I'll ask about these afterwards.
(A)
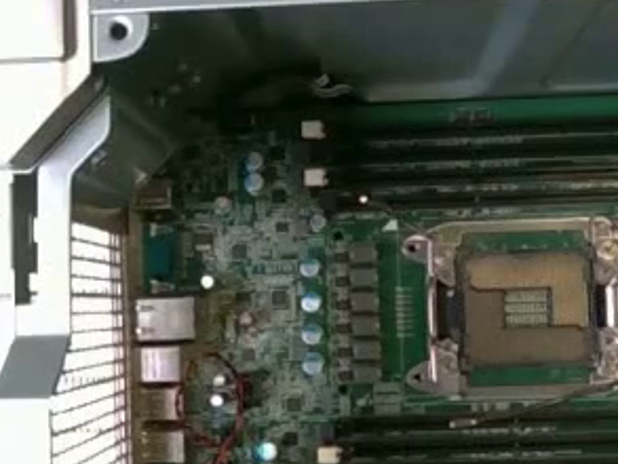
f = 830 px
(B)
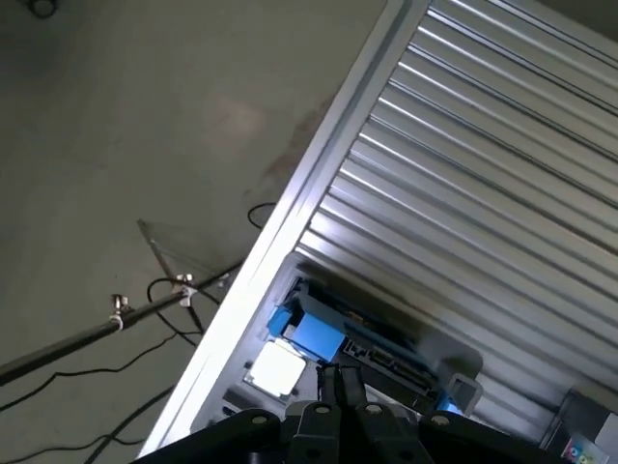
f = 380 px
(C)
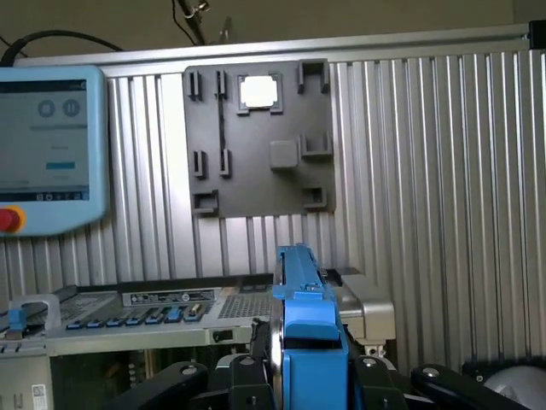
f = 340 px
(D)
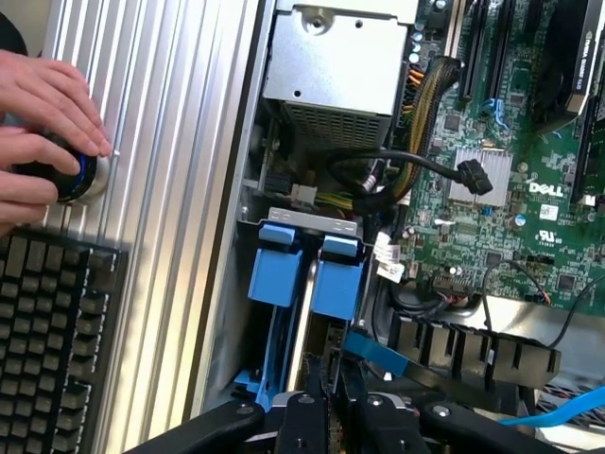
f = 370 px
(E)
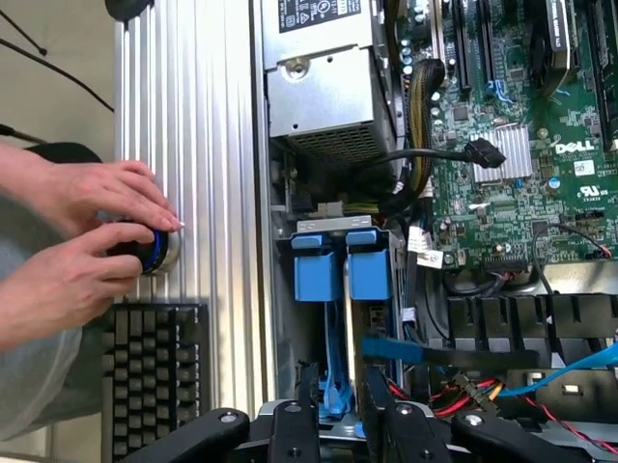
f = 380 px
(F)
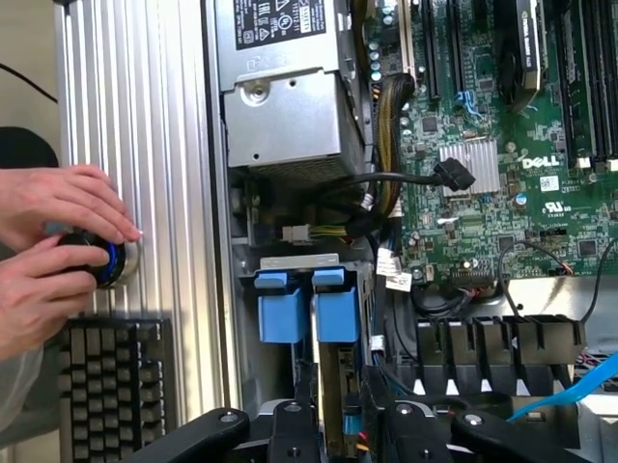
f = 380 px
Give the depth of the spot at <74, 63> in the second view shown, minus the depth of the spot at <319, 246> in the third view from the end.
105.9 centimetres
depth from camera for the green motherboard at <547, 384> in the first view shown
roughly 34.9 centimetres
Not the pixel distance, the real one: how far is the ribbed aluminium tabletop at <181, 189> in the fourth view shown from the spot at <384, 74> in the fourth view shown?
roughly 24.6 centimetres
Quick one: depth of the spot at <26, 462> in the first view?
roughly 21.1 centimetres
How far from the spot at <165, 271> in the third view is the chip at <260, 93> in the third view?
roughly 28.8 centimetres
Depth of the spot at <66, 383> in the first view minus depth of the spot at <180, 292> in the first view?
roughly -11.7 centimetres
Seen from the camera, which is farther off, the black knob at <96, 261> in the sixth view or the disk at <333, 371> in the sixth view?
the black knob
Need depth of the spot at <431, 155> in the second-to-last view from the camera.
roughly 25.3 centimetres
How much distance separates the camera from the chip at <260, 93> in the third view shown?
roughly 46.3 centimetres
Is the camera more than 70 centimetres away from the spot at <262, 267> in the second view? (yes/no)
no
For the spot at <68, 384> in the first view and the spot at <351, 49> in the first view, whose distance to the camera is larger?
the spot at <351, 49> in the first view
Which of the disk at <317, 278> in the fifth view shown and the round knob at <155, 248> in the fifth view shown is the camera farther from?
the round knob
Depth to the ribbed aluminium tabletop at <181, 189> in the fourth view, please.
roughly 36.1 centimetres
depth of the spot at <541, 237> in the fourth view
roughly 30.0 centimetres
